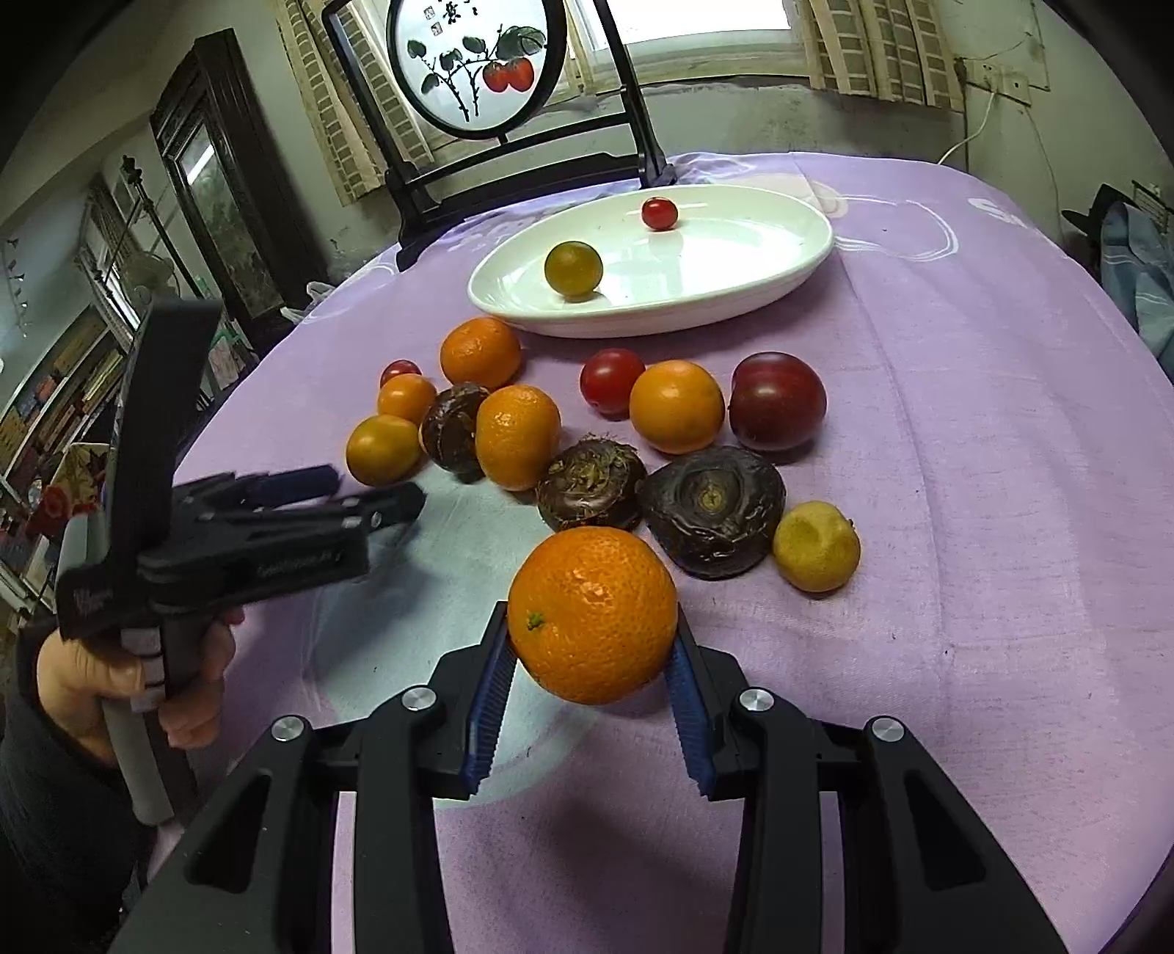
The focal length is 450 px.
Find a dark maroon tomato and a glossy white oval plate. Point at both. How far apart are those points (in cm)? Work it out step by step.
Dark maroon tomato: at (609, 376), depth ≈ 19.4 cm
Glossy white oval plate: at (739, 246), depth ≈ 27.7 cm
Difference in the image plane ≈ 16.3 cm
Depth difference = 27.7 - 19.4 = 8.3 cm
Total distance = √(difference in the image plane² + depth difference²) = √(16.3² + 8.3²) = 18.3 cm
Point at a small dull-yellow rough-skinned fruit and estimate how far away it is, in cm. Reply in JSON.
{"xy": [817, 544], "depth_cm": 11.8}
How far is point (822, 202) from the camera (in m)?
0.296
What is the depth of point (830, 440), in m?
0.164
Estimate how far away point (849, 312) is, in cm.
21.0
